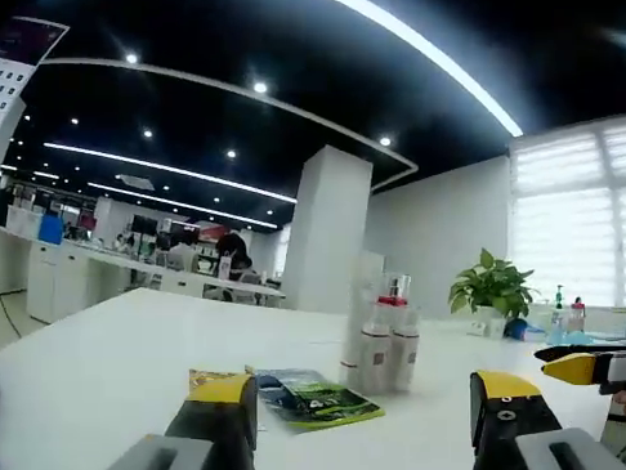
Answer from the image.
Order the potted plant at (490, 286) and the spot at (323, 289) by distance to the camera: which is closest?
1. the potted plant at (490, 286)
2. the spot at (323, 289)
1
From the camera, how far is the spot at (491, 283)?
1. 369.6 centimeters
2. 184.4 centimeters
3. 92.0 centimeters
3
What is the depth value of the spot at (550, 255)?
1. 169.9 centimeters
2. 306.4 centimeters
1
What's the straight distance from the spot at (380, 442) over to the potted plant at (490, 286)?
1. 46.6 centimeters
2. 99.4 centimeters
2
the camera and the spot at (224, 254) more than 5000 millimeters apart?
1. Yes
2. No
2
